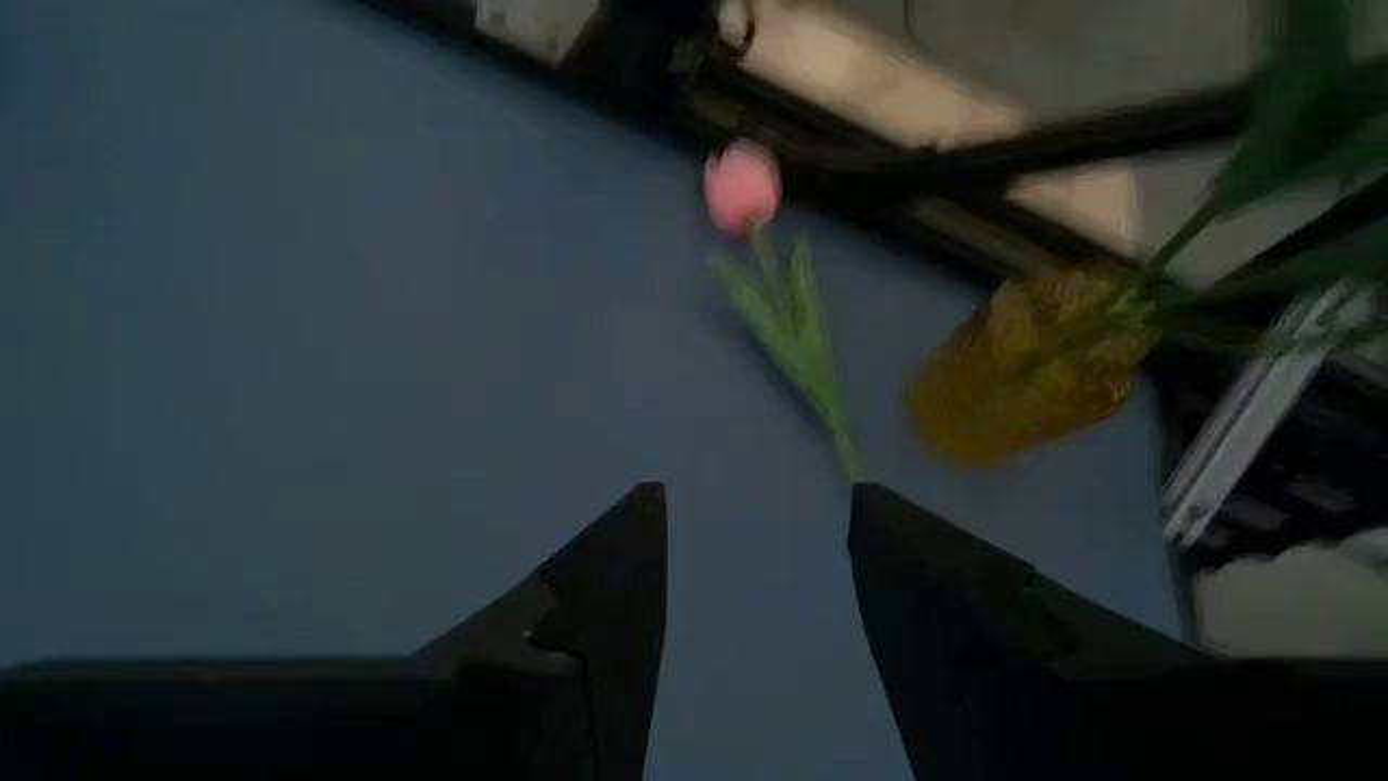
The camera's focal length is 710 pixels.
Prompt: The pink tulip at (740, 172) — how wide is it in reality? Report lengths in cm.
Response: 4.0 centimetres.

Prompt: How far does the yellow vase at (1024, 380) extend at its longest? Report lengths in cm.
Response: 10.3 centimetres.

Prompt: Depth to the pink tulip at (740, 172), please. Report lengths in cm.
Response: 36.1 centimetres.

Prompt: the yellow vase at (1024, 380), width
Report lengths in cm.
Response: 6.7 centimetres.

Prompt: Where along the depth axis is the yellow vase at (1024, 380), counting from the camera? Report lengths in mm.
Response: 296 millimetres.

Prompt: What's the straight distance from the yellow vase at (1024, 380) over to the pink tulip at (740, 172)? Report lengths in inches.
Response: 6.8 inches.

